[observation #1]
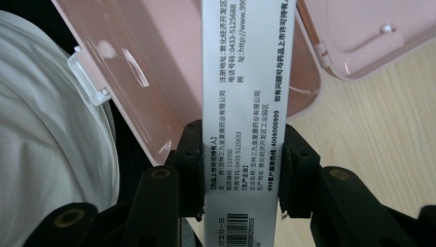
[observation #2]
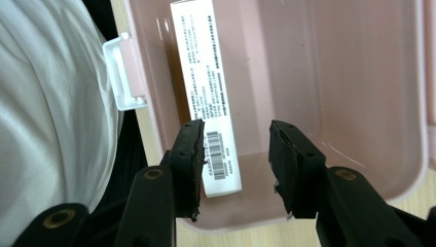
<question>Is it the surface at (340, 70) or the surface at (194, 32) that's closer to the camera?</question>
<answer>The surface at (194, 32)</answer>
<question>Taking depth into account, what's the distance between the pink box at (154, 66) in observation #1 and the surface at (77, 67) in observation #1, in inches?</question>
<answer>About 4.3 inches</answer>
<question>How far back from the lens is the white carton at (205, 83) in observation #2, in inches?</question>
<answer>About 6.2 inches</answer>
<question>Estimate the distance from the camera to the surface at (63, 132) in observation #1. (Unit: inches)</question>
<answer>About 12.1 inches</answer>
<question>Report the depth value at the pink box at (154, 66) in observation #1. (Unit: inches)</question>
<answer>About 11.6 inches</answer>
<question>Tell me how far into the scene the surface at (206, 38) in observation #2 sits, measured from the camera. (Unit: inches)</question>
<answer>About 6.0 inches</answer>
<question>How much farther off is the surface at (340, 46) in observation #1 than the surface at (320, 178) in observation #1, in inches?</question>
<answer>About 5.1 inches</answer>
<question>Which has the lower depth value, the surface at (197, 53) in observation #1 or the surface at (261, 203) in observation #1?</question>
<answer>The surface at (261, 203) in observation #1</answer>
